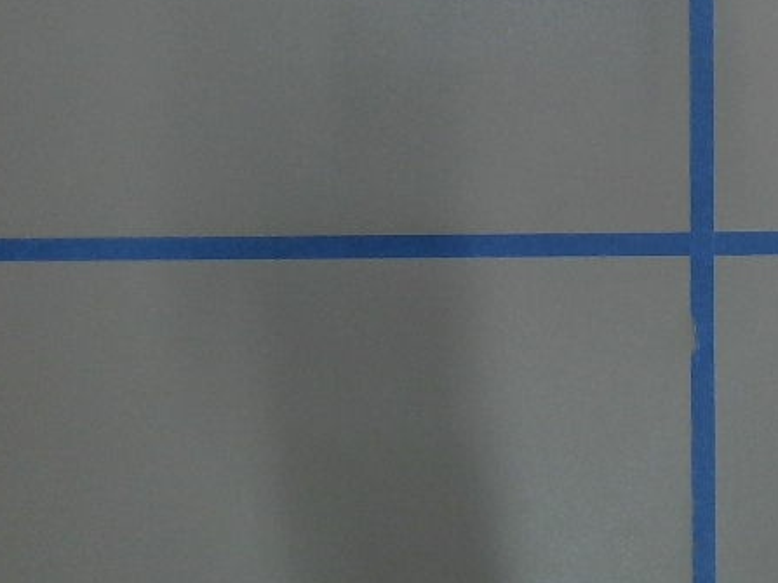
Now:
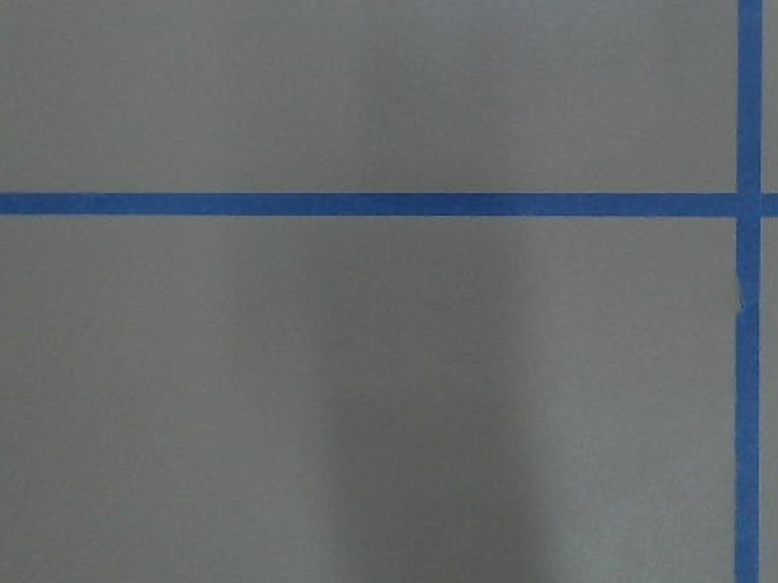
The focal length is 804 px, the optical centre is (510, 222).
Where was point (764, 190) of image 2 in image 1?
[718, 229]
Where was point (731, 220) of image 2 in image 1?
[685, 258]
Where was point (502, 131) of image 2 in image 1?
[455, 172]
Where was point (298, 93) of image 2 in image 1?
[247, 134]
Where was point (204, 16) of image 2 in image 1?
[148, 56]
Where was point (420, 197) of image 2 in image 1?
[373, 239]
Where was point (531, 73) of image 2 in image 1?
[484, 114]
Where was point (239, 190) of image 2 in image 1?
[187, 234]
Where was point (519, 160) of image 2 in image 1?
[473, 201]
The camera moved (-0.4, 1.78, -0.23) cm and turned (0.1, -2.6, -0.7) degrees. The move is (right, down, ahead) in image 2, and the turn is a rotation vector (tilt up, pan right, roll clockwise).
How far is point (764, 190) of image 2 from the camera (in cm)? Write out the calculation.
In image 1: (718, 229)
Lens distortion: small
Corrected for the turn = (718, 229) rotated by (-0.1, 2.6, 0.7) degrees = (757, 233)
Parallax in y = 233 - 190 = 43 px
Pixels from centre = 233 - 222 = 11 px
Depth = (focal length * move down - pixels from centre * move ahead) / parallax = (804 * 1.78 - 11 * (-0.23)) / 43 = (1431.12 - (-2.53)) / 43 = 1433.65 / 43 = 33.3 cm
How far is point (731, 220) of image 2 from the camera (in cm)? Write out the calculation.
In image 1: (685, 258)
Lens distortion: small
Corrected for the turn = (685, 258) rotated by (-0.1, 2.6, 0.7) degrees = (723, 262)
Parallax in y = 262 - 220 = 42 px
Pixels from centre = 262 - 222 = 40 px
Depth = (focal length * move down - pixels from centre * move ahead) / parallax = (804 * 1.78 - 40 * (-0.23)) / 42 = (1431.12 - (-9.2)) / 42 = 1440.32 / 42 = 34.3 cm
